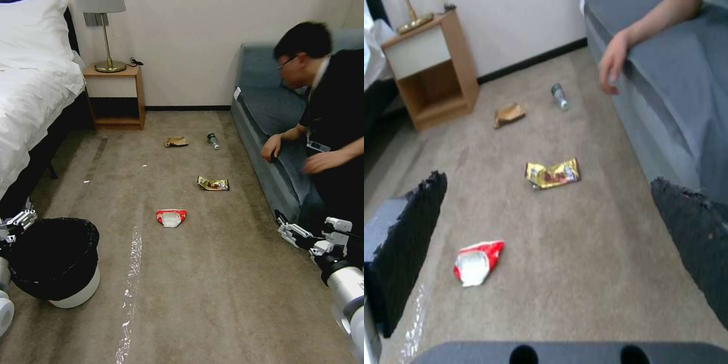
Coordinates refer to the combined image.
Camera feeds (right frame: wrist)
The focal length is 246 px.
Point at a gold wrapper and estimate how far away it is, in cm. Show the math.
Position in the image: (553, 174)
Edges: (525, 176), (579, 171)
Apparent span = √((579 − 525)² + (176 − 171)²) = 54 px
True span ≈ 19.8 cm
Distance from the camera = focal length × true span ÷ apparent span = 246 × 19.8 ÷ 54 = 90.2 cm
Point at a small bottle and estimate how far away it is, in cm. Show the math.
Position in the image: (560, 96)
Edges: (554, 84), (564, 109)
Apparent span = √((564 − 554)² + (109 − 84)²) = 27 px
True span ≈ 14.3 cm
Distance from the camera = focal length × true span ÷ apparent span = 246 × 14.3 ÷ 27 = 130.3 cm
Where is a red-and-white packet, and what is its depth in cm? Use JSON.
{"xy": [477, 261], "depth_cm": 73.3}
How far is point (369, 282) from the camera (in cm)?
7.4
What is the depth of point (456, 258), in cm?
81.3
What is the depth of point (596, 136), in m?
1.02
